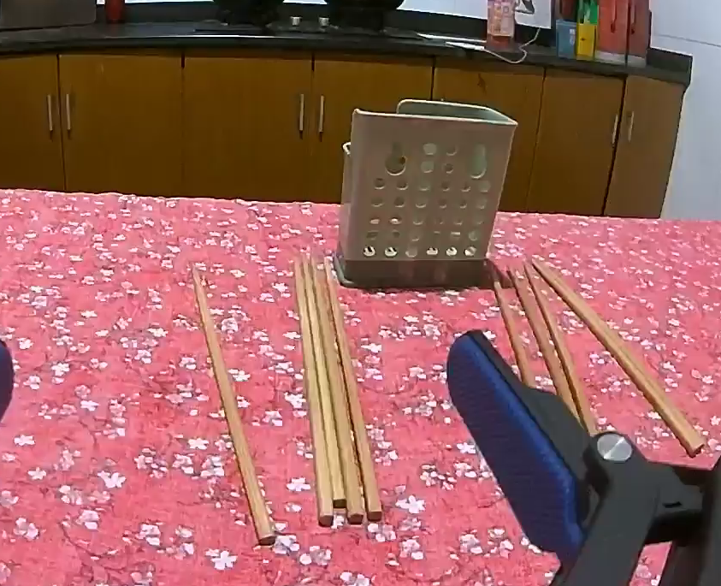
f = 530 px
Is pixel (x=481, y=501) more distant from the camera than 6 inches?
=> yes
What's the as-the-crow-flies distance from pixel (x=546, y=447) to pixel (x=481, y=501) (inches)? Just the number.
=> 7.3
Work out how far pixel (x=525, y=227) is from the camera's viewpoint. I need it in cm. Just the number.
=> 59.3
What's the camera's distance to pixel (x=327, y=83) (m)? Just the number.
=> 1.436
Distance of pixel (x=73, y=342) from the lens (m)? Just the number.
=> 0.309
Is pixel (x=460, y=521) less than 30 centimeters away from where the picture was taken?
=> yes
